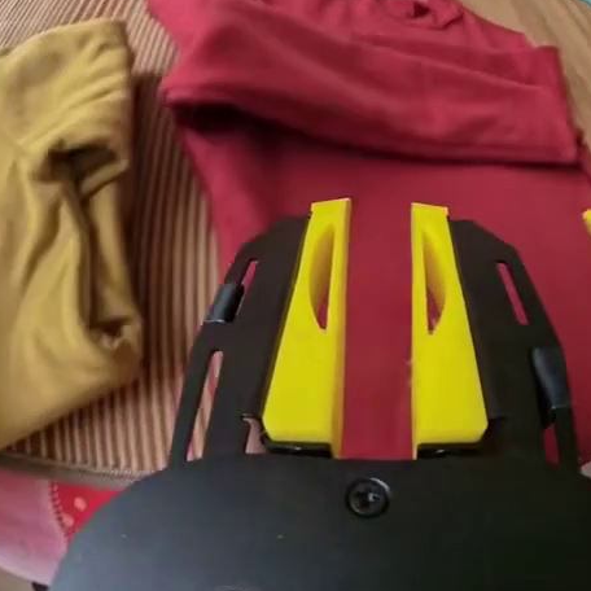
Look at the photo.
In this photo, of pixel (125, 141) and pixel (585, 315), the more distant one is pixel (585, 315).
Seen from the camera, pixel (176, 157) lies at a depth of 270 millimetres.
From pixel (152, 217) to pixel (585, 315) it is 391 millimetres.
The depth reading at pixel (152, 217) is 258 millimetres.
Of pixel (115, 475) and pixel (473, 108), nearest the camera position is pixel (115, 475).
